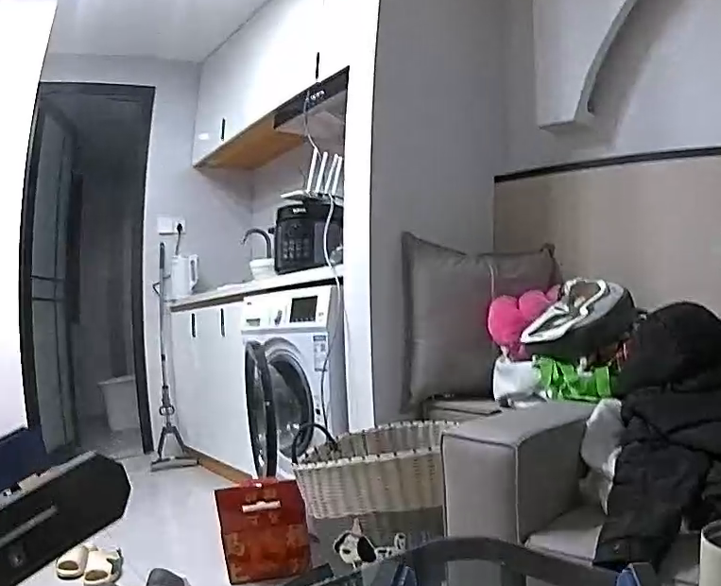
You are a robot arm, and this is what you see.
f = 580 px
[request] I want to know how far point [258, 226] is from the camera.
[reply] The depth is 3.39 m.
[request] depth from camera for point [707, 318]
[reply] Approximately 1.05 m.
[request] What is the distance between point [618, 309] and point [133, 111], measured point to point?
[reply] Close to 3.05 m.
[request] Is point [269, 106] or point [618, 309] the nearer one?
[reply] point [618, 309]
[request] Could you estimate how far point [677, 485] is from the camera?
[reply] It's about 0.80 m away.
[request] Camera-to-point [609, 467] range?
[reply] The camera is 0.98 m from point [609, 467].
